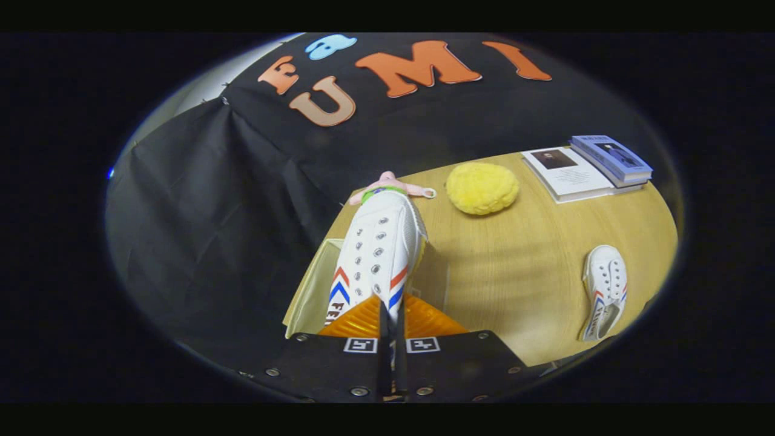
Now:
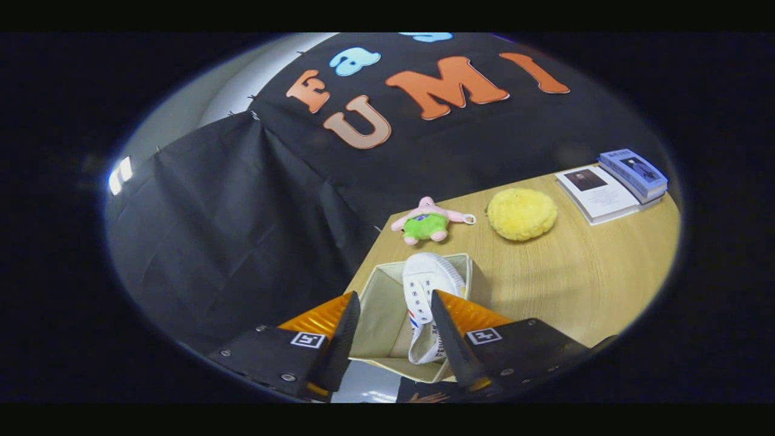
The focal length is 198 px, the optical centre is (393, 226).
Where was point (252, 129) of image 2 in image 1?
[220, 114]
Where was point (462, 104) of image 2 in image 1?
[430, 83]
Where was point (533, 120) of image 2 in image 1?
[502, 100]
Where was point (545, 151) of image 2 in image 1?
[513, 131]
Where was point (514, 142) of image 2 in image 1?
[481, 121]
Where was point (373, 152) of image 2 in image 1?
[336, 129]
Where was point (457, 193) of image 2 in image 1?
[420, 169]
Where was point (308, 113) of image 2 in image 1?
[276, 95]
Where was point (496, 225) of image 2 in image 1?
[453, 198]
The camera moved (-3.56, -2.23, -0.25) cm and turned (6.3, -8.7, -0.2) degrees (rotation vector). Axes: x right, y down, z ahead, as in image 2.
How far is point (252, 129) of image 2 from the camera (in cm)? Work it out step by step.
Match in image 1: (220, 114)
Lens distortion: too large to triangulate
Estimated depth: about 71.4 cm
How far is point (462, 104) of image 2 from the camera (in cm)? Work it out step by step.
Match in image 1: (430, 83)
Lens distortion: too large to triangulate
Estimated depth: about 50.2 cm
